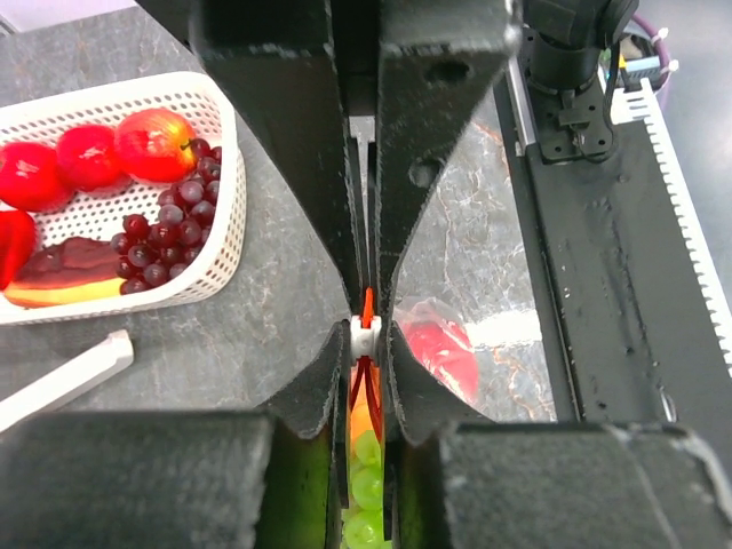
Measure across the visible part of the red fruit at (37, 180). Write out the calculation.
Physical size ~ 7.3 cm
Edges: (37, 143), (37, 211)
Size in pixels = 211 - 143 = 68 px
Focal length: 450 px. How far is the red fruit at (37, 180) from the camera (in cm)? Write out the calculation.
Depth = focal length * physical size / size in pixels = 450 * 7.3 / 68 = 48.3 cm
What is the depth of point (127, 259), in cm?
38.9
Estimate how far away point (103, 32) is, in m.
0.62
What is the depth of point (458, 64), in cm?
7.2
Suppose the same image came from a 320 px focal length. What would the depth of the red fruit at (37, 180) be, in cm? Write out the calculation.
Depth = focal length * physical size / size in pixels = 320 * 7.3 / 68 = 34.4 cm
